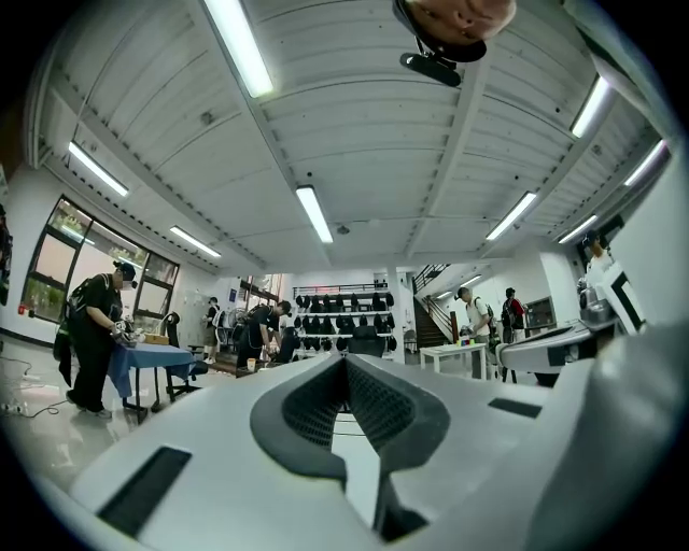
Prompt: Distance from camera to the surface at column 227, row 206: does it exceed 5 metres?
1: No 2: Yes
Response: 1: No

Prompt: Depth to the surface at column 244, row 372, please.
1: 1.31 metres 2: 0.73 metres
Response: 1: 1.31 metres

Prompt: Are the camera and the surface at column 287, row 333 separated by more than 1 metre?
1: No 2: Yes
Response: 2: Yes

